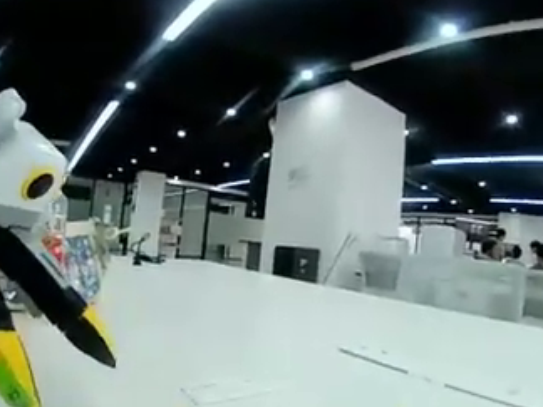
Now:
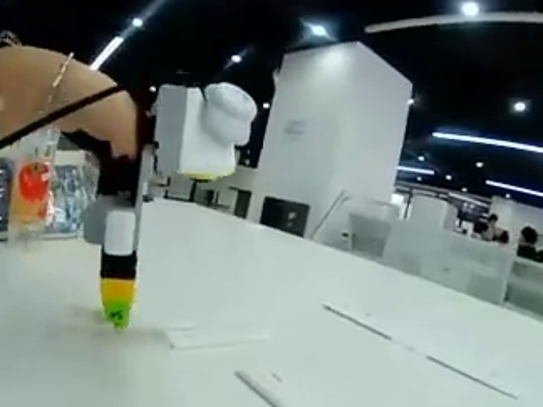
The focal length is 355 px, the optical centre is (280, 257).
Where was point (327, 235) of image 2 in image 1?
[340, 277]
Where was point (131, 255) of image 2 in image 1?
moved
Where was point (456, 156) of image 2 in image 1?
[458, 179]
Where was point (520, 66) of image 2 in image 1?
[506, 78]
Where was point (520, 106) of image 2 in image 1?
[512, 118]
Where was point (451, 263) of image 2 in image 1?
[465, 287]
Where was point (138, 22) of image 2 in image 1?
[131, 85]
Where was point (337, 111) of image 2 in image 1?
[335, 152]
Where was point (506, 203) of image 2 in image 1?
[513, 217]
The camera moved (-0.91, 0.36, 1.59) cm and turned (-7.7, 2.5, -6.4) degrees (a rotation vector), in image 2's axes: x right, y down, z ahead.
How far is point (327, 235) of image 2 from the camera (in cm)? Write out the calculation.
In image 1: (340, 277)
Lens distortion: small
Corrected for the turn = (340, 277) rotated by (7.7, -2.5, 6.4) degrees = (324, 235)
Shift in x = 324 - 327 = -3 px, too small to triangulate
Depth: about 291.1 cm
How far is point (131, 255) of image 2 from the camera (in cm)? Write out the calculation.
In image 1: it moved, so can't triangulate
Depth: about 26.3 cm
